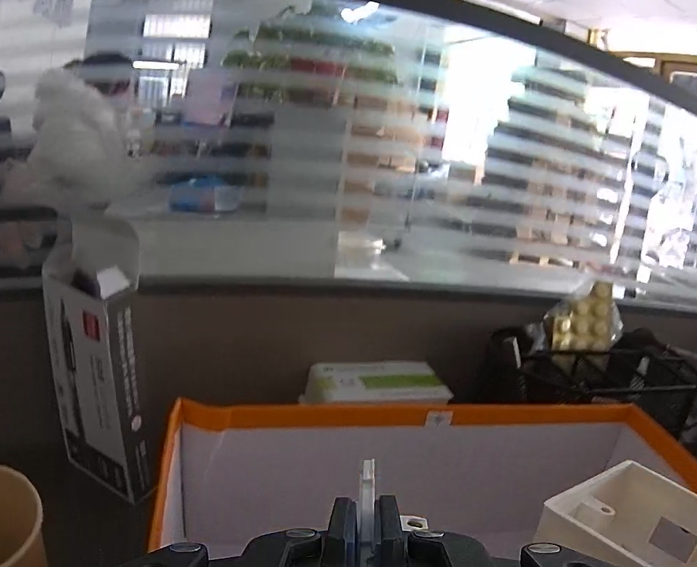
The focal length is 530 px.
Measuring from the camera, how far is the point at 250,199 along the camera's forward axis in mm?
350

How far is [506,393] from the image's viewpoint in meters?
0.370

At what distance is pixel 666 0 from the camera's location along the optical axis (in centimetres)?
333.2

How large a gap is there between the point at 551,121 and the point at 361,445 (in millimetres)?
287

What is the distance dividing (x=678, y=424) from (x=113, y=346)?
1.426 feet

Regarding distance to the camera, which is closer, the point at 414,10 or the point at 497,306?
the point at 414,10

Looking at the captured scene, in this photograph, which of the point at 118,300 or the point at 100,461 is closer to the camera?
the point at 118,300

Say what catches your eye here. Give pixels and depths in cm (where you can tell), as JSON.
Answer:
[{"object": "tall carton", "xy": [97, 381], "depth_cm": 29.0}, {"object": "green-white pack", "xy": [377, 381], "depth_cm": 37.8}, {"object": "orange-rimmed box", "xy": [299, 416], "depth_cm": 26.9}, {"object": "white socket plate", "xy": [368, 494]}]

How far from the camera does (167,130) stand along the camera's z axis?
12.61 inches

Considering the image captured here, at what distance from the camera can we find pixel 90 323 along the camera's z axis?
27.5 cm

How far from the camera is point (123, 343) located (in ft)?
0.929

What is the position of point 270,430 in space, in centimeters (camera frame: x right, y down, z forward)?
(-4.2, 7.7, 27.0)

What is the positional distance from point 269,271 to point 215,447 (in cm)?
14.1

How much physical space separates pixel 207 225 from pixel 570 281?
30.4 centimetres

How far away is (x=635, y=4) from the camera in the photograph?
370.4cm

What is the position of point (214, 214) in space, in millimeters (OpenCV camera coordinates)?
(-89, -48, 346)

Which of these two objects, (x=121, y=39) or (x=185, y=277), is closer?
(x=121, y=39)

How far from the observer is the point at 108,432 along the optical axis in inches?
11.88
